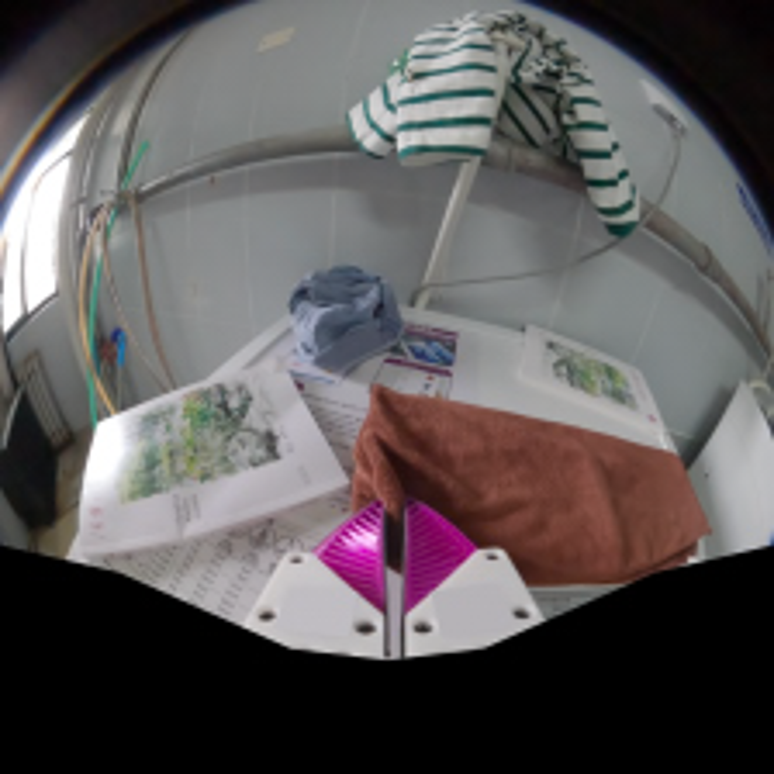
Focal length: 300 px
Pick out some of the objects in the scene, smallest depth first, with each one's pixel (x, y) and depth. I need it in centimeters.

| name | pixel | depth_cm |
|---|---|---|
| white book | [247, 447] | 21.4 |
| blue cloth | [343, 316] | 34.1 |
| white book | [589, 378] | 35.0 |

